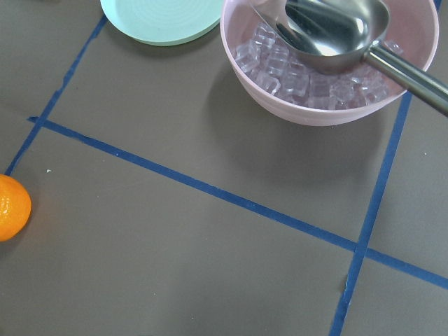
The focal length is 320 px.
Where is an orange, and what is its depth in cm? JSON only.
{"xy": [15, 196], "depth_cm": 34.2}
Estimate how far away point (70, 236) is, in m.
0.359
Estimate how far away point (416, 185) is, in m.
0.347
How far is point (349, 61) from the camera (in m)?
0.289
